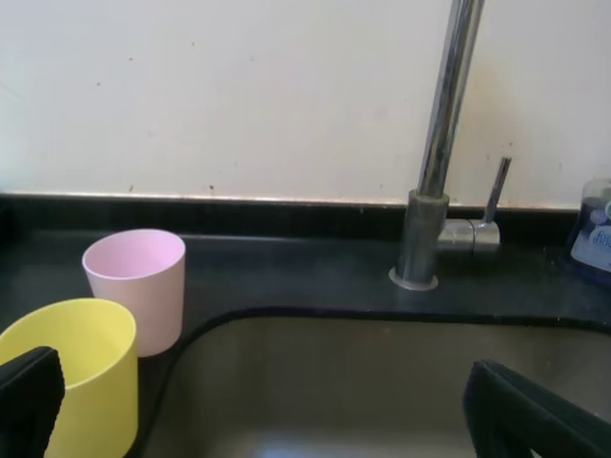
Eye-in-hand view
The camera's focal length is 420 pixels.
For the faucet and the yellow cup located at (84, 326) to be equally far from the camera by moving only the faucet, should the faucet go toward the camera or away from the camera?
Answer:
Toward the camera.
If a sonar at the camera pinged, whose echo would come back first, the faucet or the yellow cup?
Answer:
The yellow cup.
If x runs from the photo's left edge rightward, is the faucet's x minus the yellow cup's x negative?
Answer:
No.
To widen the gap between the yellow cup and the faucet by moving only the yellow cup, should it be shoved right or left in the image?
Answer:
Left.
Moving your eyes downward from the top of the picture, which do you hit first: the faucet or the yellow cup?
Answer:
The faucet.
